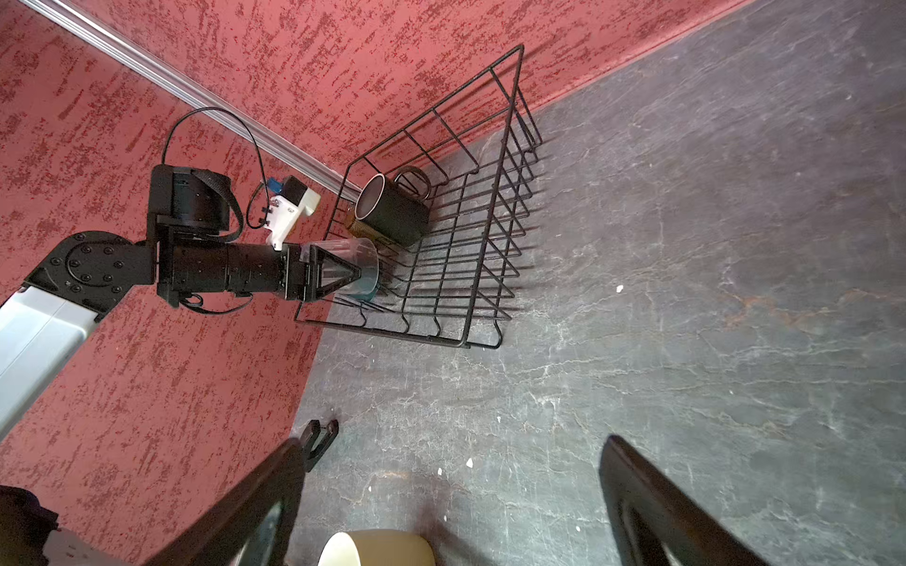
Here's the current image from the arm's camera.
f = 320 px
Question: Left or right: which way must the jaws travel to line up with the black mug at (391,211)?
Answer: left

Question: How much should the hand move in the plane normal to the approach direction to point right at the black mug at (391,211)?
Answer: 3.7 inches to the left, 2.0 inches down

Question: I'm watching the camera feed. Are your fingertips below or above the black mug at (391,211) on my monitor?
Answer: below

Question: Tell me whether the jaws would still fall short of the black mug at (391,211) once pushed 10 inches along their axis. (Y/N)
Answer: Y

